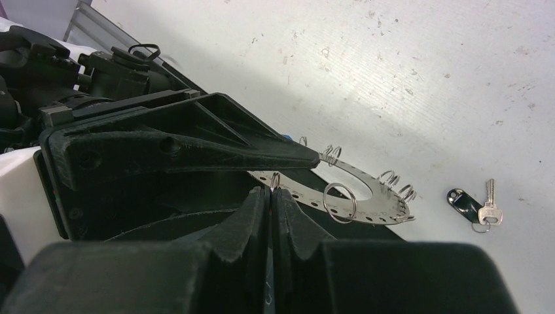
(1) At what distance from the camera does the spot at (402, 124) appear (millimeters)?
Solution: 358 millimeters
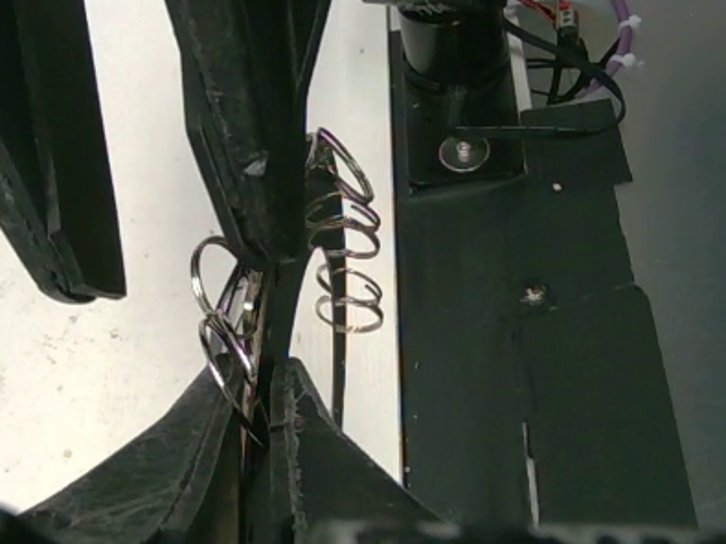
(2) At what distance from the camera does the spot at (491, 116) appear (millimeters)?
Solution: 507 millimeters
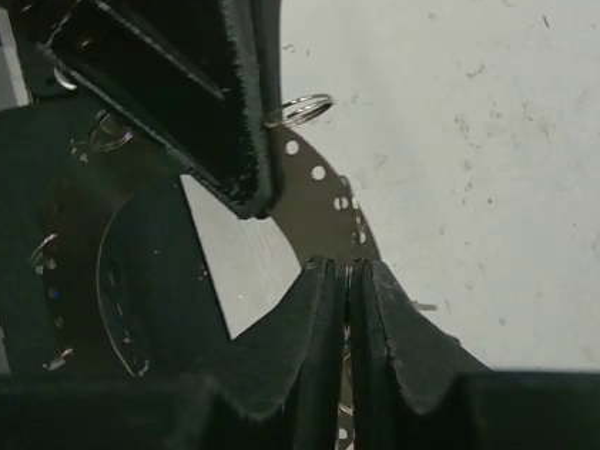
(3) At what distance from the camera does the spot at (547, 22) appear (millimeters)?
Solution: 528 millimeters
